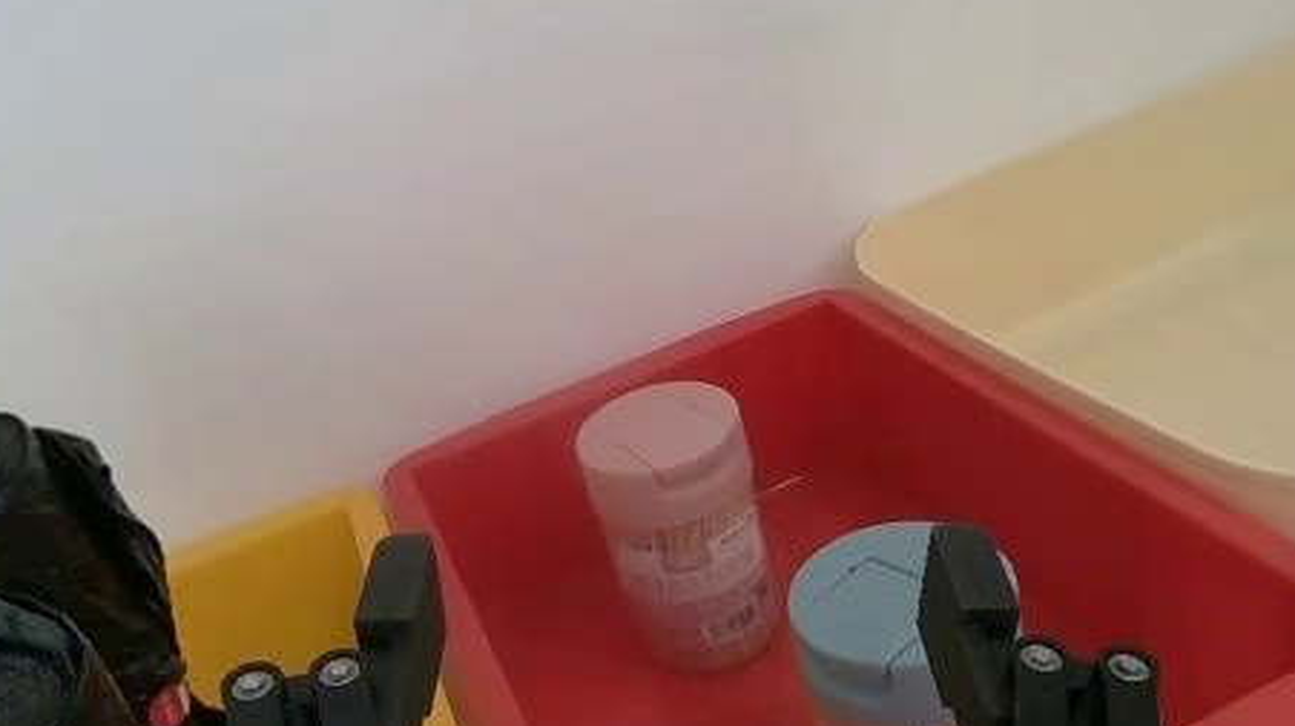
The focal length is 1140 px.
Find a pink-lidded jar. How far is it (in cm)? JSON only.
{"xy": [667, 466], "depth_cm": 32.7}
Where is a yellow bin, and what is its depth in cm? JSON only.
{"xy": [265, 589], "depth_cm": 37.7}
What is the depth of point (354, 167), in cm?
35.9
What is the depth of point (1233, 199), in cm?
52.9
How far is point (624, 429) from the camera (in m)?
0.35
